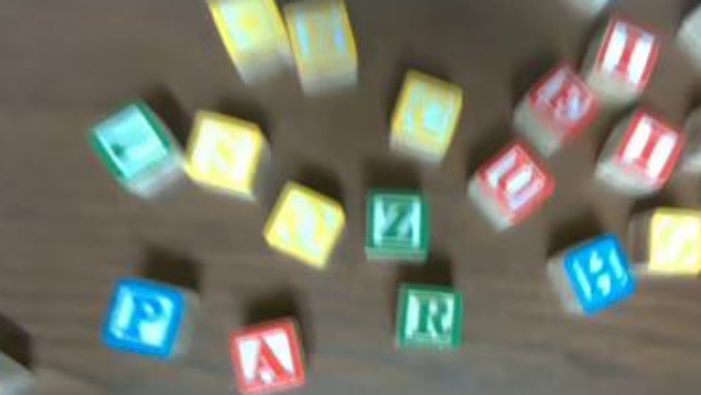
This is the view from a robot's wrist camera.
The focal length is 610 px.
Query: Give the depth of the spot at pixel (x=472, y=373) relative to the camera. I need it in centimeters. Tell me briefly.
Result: The estimated depth of the spot at pixel (x=472, y=373) from the camera is 31.4 cm.
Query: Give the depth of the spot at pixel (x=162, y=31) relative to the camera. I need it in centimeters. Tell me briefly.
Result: The estimated depth of the spot at pixel (x=162, y=31) from the camera is 34.6 cm.
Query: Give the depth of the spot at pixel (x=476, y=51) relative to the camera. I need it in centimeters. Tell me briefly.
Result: The estimated depth of the spot at pixel (x=476, y=51) from the camera is 34.2 cm.
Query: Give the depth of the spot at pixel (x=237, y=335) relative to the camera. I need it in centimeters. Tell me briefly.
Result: The estimated depth of the spot at pixel (x=237, y=335) from the camera is 29.0 cm.
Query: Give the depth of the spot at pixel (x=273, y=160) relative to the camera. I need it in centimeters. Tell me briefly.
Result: The estimated depth of the spot at pixel (x=273, y=160) from the camera is 33.4 cm.
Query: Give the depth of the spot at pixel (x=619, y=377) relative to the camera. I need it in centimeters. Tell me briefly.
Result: The estimated depth of the spot at pixel (x=619, y=377) from the camera is 31.2 cm.
